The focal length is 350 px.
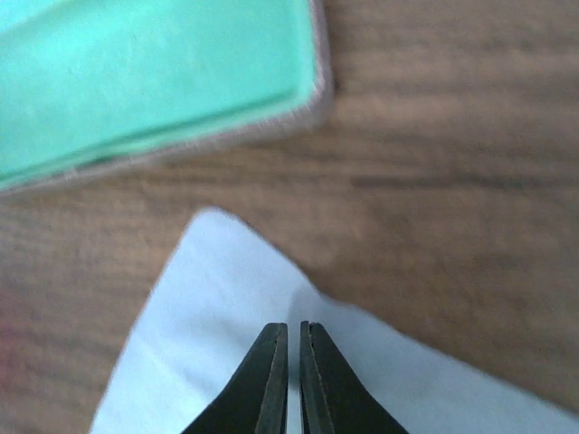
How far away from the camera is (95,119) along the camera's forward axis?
0.435 ft

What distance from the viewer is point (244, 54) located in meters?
0.110

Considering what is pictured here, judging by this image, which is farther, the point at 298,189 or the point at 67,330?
the point at 67,330

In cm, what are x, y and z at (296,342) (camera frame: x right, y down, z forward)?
(0.2, 3.6, 10.2)

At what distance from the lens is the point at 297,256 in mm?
103

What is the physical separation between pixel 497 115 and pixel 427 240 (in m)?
0.035

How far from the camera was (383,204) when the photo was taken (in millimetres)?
95

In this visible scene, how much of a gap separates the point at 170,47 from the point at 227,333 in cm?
9.8

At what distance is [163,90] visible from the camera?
12.1 cm

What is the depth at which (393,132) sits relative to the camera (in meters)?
0.094

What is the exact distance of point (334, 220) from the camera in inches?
3.91

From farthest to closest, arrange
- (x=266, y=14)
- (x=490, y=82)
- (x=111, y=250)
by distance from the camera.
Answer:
(x=111, y=250) > (x=266, y=14) > (x=490, y=82)

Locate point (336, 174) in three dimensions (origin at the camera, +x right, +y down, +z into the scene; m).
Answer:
(0.014, -0.012, 0.100)

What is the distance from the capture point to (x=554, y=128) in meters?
0.081

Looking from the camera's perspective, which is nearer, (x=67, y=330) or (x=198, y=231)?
(x=198, y=231)

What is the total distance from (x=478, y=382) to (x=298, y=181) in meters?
0.069

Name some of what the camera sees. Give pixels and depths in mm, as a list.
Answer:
- cloth (217, 307): 112 mm

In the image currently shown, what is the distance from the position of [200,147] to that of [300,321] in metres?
0.060
